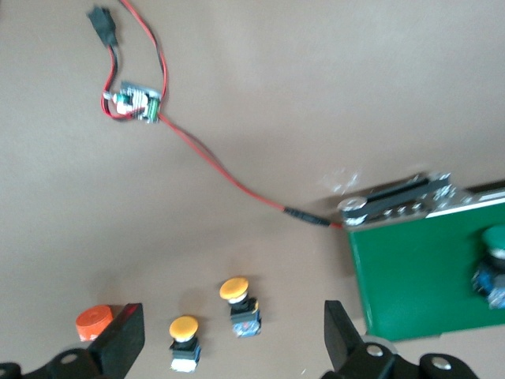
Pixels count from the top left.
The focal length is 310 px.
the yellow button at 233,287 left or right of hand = left
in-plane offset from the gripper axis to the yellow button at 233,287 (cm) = 1.8 to the left; 8.4 down
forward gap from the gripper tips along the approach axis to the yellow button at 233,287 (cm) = 23.3
